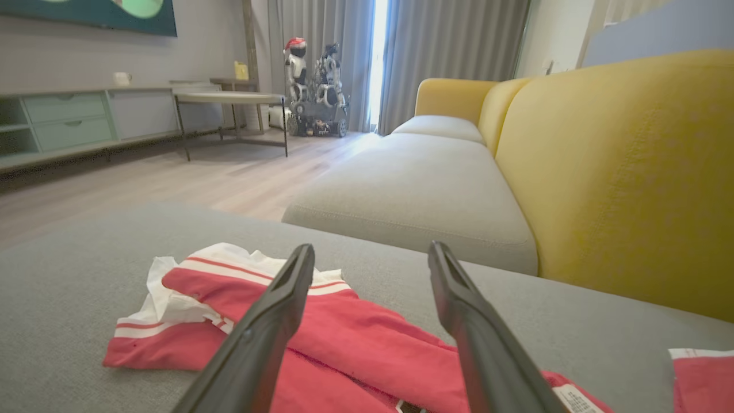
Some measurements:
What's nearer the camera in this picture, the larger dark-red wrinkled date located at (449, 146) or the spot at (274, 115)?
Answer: I can't tell, because I don't see any larger dark-red wrinkled date.
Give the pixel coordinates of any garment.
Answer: (355, 336)
